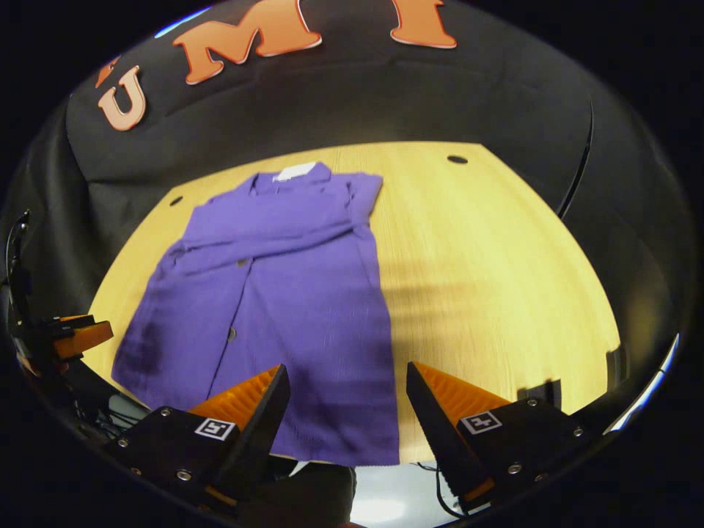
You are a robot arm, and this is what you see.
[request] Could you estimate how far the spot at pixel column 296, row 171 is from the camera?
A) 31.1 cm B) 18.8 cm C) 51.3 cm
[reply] C
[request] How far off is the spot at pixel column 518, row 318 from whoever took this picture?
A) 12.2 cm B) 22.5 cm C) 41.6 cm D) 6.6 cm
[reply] B
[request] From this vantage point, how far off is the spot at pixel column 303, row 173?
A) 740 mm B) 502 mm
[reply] B
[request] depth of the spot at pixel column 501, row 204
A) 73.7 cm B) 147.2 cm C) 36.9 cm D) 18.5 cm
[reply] C
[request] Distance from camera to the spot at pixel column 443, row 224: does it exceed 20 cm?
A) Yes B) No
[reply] A
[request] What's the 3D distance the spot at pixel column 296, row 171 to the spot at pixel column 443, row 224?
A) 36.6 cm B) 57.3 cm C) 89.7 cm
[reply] A
